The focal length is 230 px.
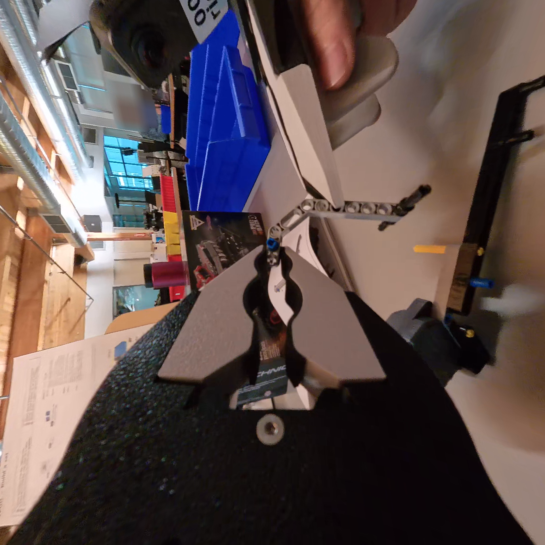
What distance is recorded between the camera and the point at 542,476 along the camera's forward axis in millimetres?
120

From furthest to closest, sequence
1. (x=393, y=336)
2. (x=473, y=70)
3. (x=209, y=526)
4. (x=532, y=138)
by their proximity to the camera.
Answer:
(x=473, y=70), (x=532, y=138), (x=393, y=336), (x=209, y=526)

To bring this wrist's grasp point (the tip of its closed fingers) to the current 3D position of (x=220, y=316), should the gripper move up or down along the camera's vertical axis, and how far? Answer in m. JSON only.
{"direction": "down", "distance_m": 0.031}

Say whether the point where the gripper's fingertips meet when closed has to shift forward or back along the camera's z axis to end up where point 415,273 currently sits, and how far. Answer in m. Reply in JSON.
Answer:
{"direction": "forward", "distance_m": 0.020}

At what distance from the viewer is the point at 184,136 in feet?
9.863

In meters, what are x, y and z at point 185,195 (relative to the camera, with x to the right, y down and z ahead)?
(-0.805, -0.711, 2.108)

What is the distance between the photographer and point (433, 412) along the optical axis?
0.186 ft

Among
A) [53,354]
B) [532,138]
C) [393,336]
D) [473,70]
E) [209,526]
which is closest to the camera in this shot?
[209,526]

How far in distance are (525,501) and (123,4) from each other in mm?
349

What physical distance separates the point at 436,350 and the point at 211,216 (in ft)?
1.166

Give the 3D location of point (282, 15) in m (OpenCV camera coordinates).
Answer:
(0.004, -0.109, 0.097)

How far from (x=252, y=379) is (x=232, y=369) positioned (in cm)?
29.3

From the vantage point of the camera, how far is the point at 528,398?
12.2cm

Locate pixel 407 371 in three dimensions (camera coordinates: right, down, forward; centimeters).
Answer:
(3.9, 2.9, 6.6)

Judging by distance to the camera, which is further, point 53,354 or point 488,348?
point 53,354

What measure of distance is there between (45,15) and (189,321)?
55.96 inches

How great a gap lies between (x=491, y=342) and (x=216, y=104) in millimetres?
568

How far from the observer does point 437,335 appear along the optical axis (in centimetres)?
13.3

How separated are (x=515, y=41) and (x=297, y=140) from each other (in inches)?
4.85

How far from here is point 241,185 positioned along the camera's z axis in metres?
0.441

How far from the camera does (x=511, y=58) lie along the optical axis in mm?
119

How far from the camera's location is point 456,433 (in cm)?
5.3

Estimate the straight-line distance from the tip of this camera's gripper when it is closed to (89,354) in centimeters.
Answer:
48.9

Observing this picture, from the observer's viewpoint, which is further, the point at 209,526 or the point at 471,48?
the point at 471,48

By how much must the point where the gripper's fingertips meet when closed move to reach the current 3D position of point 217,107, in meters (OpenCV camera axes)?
(-0.116, -0.331, 0.326)

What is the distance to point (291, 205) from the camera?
33.0 cm

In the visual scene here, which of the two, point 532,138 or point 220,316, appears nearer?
point 220,316
